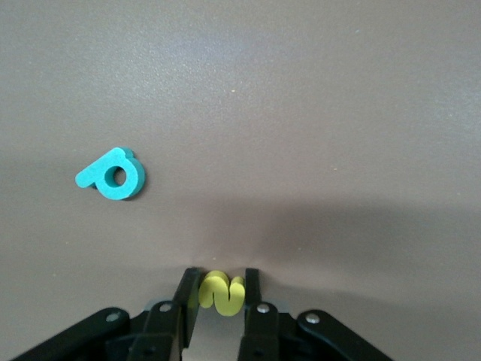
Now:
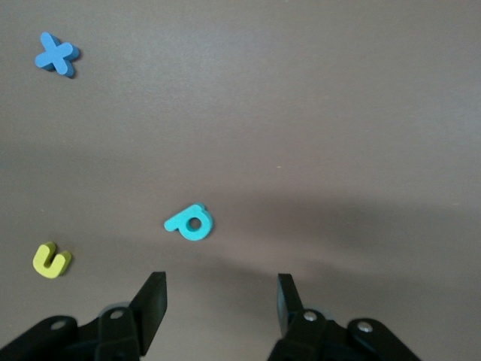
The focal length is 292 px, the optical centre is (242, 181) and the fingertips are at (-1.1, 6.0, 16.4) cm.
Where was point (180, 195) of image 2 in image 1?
[99, 136]
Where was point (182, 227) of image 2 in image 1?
[100, 180]
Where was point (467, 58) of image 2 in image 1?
out of view
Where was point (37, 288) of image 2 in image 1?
out of view
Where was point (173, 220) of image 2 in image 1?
[87, 172]
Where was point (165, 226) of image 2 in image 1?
[77, 180]
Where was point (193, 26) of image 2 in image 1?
out of view
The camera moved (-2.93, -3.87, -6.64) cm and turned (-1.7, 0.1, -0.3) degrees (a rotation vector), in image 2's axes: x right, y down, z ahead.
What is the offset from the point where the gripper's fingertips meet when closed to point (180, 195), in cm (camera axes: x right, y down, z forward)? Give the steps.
In image 1: (99, 136)
Lens distortion: small
Without the rotation = (99, 136) rotated by (1.7, -0.1, 0.3) degrees = (98, 126)
Disparity in x = 98 - 180 = -82 px
Pixels from centre = 98 - 242 = -144 px
Depth = (focal length * move right - pixels from centre * move ahead) / disparity = (292 * (-2.93) - (-144) * (-6.64)) / (-82) = (-855.56 - 956.16) / (-82) = -1811.72 / (-82) = 22.1 cm
Right of the camera = (x - centre x) * depth / focal length = (180 - 242) * 22.1 / 292 = -4.7 cm
Down from the camera = (y - centre y) * depth / focal length = (195 - 181) * 22.1 / 292 = 1.1 cm
Offset = (right, down, depth) - fingertips = (-4.7, 1.1, 22.1) - (-1.1, 6.0, 16.4) = (-3.6, -4.9, 5.7) cm
Would closing now pinch that exact spot? no
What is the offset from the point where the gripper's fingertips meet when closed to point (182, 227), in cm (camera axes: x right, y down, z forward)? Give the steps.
In image 1: (100, 180)
Lens distortion: small
Without the rotation = (100, 180) rotated by (1.7, -0.1, 0.3) degrees = (99, 171)
Disparity in x = 99 - 182 = -83 px
Pixels from centre = 99 - 242 = -143 px
Depth = (focal length * move right - pixels from centre * move ahead) / disparity = (292 * (-2.93) - (-143) * (-6.64)) / (-83) = (-855.56 - 949.52) / (-83) = -1805.08 / (-83) = 21.7 cm
Right of the camera = (x - centre x) * depth / focal length = (182 - 242) * 21.7 / 292 = -4.5 cm
Down from the camera = (y - centre y) * depth / focal length = (227 - 181) * 21.7 / 292 = 3.4 cm
Offset = (right, down, depth) - fingertips = (-4.5, 3.4, 21.7) - (-1.1, 6.0, 16.4) = (-3.4, -2.6, 5.3) cm
Would closing now pinch that exact spot? no
